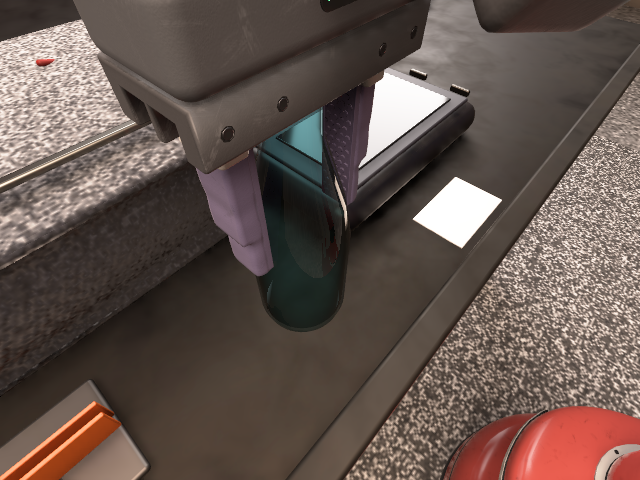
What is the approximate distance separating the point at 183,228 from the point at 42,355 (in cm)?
13.2

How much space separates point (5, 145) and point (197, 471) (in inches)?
10.50

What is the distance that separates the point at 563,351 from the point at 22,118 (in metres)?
1.30

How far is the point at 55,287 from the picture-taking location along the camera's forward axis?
0.23m

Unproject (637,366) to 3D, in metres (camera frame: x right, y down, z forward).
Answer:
(0.915, 0.365, 1.025)

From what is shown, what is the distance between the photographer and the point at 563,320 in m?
1.11

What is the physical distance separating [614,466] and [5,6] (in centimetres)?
130.9

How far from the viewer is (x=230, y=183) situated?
12.6cm

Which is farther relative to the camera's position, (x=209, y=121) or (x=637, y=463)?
(x=637, y=463)

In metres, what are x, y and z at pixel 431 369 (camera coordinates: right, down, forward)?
(0.319, 0.370, 1.016)

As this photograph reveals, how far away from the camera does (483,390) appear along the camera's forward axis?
0.98 meters

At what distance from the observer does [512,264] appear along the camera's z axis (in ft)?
4.10

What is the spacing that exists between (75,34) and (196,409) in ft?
1.35

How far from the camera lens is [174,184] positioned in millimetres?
267

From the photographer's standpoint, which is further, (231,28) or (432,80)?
(432,80)

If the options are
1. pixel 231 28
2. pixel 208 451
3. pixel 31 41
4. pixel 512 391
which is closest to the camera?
pixel 231 28

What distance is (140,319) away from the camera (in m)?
0.28

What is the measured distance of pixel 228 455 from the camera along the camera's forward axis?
0.736ft

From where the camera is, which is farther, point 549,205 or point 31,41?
point 549,205

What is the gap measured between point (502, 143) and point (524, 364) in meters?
0.85

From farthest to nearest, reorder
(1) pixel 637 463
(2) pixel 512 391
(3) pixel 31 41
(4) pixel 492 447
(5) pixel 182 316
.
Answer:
(2) pixel 512 391 → (4) pixel 492 447 → (1) pixel 637 463 → (3) pixel 31 41 → (5) pixel 182 316

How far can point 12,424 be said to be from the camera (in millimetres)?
235

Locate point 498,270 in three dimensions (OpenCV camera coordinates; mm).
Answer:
(620, 106, 1234)
